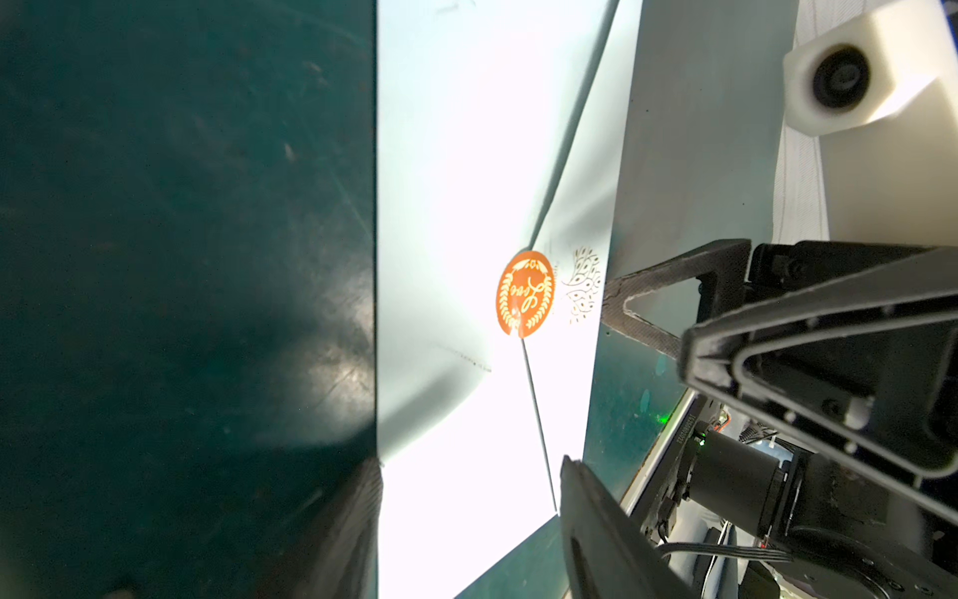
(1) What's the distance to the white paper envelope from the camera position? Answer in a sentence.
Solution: The white paper envelope lies at roughly 4.8 inches from the camera.
